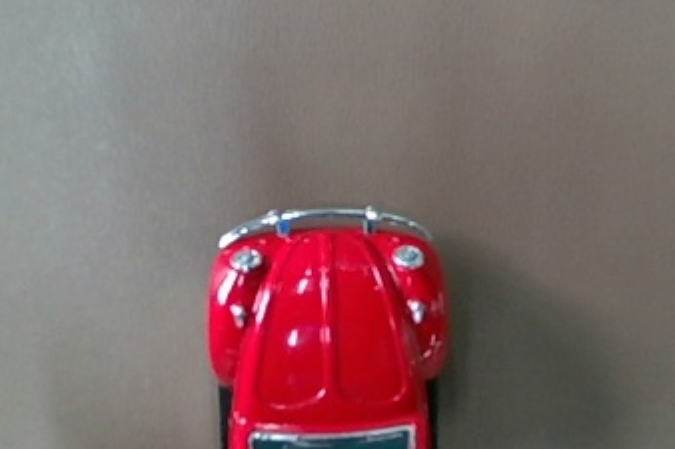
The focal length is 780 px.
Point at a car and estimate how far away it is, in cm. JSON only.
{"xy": [328, 296], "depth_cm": 13.2}
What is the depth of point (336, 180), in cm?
15.8
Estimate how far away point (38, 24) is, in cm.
14.8
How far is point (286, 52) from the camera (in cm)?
15.3
